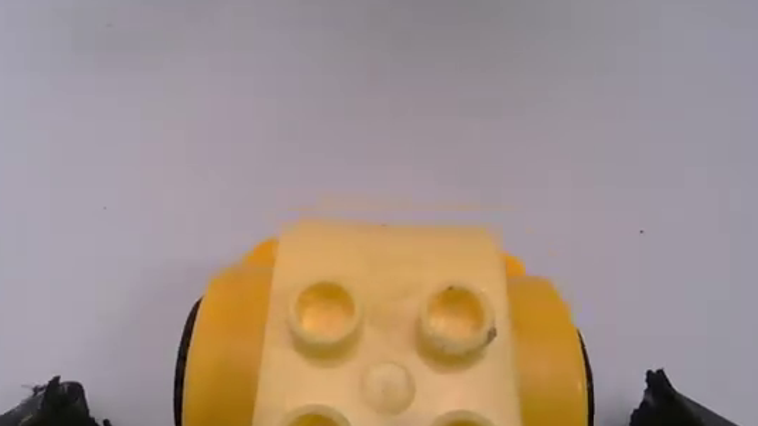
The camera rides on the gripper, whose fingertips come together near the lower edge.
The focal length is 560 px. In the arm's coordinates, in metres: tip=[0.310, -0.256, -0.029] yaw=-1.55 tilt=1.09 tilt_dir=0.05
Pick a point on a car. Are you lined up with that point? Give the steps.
Car: at (387, 388)
Spot straight below the gripper: (359, 416)
Error right in the image ≈ 0.006 m
Error up in the image ≈ -0.005 m, after correcting for the viewing angle (in raw pixels, the point is above the landing spot)
Image right, in the arm's axes = (cos(yaw), sin(yaw)) = (cos(-1.55), sin(-1.55)) = (0.021, -1.000)
Image up, in the arm's axes = (-sin(yaw), cos(yaw)) = (1.000, 0.021)
Move = error right × image right + error up × image up = 0.006 × (0.021, -1.000) + (-0.005) × (1.000, 0.021) = (-0.005, -0.006) m
Goal = tip + move = (0.310, -0.256) + (-0.005, -0.006) = (0.305, -0.262) m
Length of the move = √((-0.005)² + (-0.006)²) = 0.008 m
Lined up (within 0.02 m)? 0.008 < 0.02, so yes
